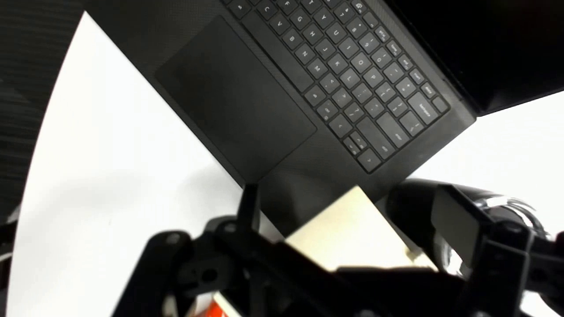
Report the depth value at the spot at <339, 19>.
31.0 cm
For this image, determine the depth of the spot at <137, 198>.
34.2 cm
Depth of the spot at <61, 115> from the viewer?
33.6 cm
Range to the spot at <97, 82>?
33.0 cm
